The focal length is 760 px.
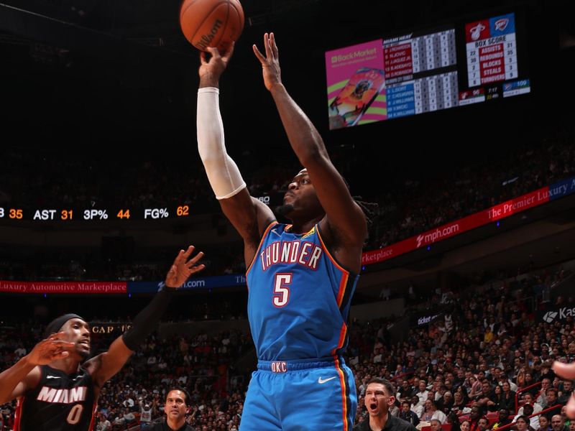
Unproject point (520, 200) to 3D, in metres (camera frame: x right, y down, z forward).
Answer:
(6.01, -0.40, 19.72)

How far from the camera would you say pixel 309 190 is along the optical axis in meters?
3.52

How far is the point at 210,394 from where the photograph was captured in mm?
23984

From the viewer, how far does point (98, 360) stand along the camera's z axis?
4.57 meters

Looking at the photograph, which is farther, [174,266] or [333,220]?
[174,266]

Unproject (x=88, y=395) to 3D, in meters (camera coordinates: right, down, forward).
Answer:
(-1.13, 1.02, 4.33)

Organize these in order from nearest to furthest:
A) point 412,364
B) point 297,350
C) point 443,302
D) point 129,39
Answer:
point 297,350 → point 412,364 → point 443,302 → point 129,39

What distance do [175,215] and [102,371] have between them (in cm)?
2466

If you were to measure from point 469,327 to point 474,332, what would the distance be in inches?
27.8

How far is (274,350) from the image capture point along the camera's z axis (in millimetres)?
3217

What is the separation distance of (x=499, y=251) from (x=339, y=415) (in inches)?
794

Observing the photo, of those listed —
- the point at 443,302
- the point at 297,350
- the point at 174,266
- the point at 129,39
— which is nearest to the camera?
the point at 297,350

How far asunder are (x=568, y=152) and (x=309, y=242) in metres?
17.9

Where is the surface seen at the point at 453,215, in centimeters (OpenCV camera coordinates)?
(478, 1, 2200)

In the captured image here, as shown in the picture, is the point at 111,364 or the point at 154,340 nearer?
the point at 111,364

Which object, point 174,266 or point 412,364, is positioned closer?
point 174,266

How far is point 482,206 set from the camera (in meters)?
21.0

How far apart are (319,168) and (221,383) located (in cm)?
2292

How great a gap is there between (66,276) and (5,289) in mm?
2671

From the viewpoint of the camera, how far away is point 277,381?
316 cm

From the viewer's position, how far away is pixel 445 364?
16094mm

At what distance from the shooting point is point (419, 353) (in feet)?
61.7

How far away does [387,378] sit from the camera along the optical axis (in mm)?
18203
